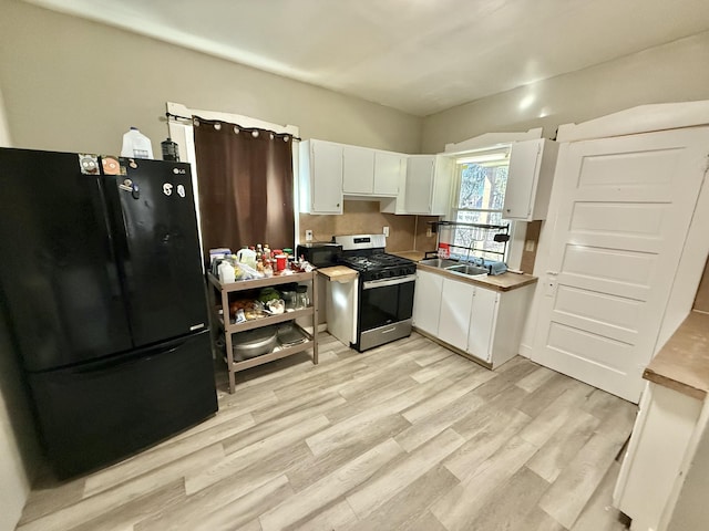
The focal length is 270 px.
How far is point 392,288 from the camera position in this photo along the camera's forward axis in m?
2.91

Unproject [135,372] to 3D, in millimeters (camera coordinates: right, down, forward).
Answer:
(-1276, 624, 1602)

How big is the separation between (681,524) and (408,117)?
3.83 metres

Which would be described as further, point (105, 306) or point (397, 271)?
point (397, 271)

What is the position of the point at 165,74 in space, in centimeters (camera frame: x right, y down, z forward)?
(-143, -144, 208)

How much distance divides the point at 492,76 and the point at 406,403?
2.91 m

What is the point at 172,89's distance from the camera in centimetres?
211

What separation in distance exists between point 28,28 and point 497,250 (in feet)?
13.1

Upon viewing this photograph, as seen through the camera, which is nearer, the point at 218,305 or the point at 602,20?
the point at 602,20

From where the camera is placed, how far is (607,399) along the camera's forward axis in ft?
7.32

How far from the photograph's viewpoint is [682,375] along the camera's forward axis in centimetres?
116

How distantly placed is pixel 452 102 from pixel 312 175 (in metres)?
1.86

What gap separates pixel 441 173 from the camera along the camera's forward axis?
10.5 ft

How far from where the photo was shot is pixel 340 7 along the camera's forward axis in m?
1.59

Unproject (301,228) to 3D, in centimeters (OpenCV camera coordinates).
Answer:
(-56, -40, 293)

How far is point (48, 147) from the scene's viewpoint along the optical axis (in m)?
1.79

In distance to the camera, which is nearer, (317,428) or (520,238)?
(317,428)

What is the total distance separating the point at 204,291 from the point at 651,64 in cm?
349

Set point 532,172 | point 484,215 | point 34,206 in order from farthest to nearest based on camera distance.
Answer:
point 484,215 → point 532,172 → point 34,206

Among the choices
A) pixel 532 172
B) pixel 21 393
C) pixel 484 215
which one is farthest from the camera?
pixel 484 215

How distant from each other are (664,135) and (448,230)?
191cm

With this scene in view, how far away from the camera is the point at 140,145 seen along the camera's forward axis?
1729 mm

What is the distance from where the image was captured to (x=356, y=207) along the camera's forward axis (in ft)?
10.7
